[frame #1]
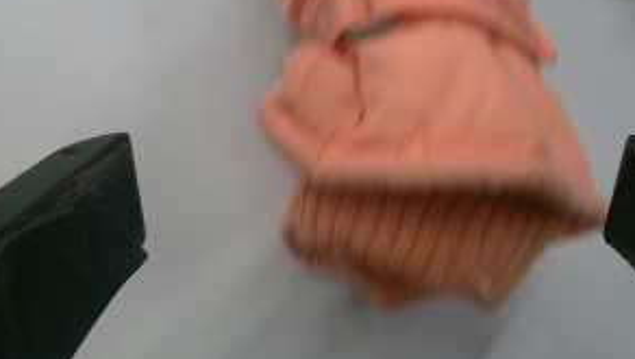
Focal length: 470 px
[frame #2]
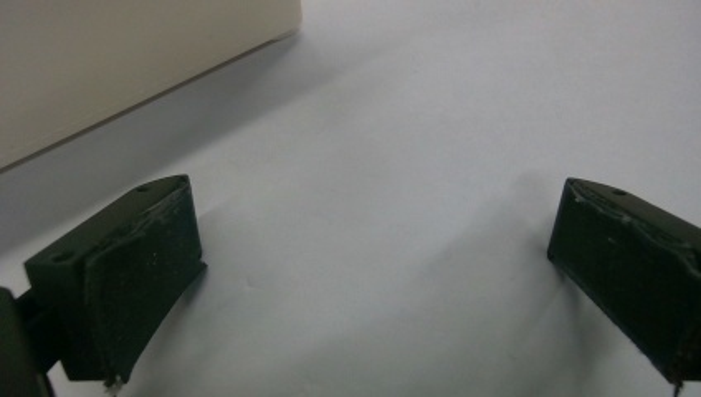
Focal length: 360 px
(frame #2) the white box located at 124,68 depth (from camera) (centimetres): 10.1
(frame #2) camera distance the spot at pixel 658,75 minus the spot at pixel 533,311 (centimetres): 3.4
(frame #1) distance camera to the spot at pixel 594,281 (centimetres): 18.7
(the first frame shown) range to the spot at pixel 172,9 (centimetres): 23.2
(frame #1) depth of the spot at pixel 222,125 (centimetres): 20.8
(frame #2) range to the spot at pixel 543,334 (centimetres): 9.0
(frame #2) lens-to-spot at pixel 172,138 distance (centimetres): 11.0
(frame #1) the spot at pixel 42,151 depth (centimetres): 20.1
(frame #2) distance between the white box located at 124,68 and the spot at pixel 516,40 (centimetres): 13.0
